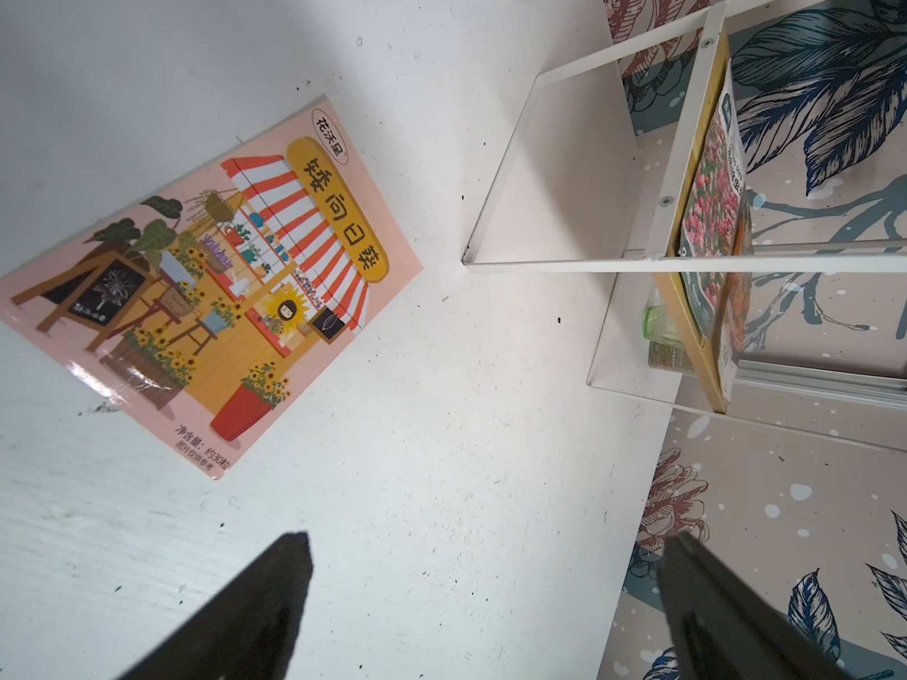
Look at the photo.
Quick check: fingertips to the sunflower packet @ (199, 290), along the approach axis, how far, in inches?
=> 4.5
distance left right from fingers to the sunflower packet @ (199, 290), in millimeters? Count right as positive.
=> -141
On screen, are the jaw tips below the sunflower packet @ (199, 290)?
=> yes
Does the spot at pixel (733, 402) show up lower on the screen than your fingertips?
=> no
